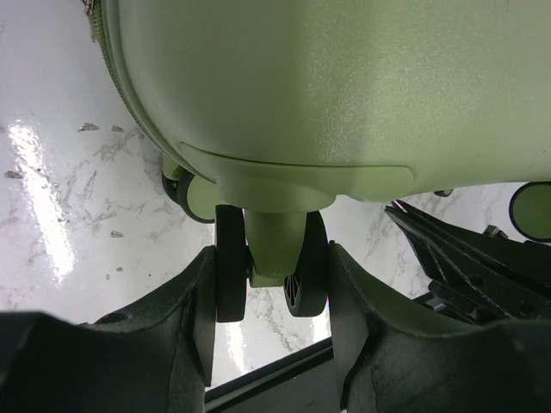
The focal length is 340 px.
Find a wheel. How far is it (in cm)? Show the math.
Pixel: (232, 251)
Edges: (216, 263), (249, 263)
Apparent size = 249 − 216 = 33 px
Real size ≈ 1.3 cm
Depth = focal length × real size ÷ apparent size = 340 × 1.3 ÷ 33 = 13.4 cm
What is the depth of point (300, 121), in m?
0.093
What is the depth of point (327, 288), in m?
0.135
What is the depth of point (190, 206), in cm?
26.2
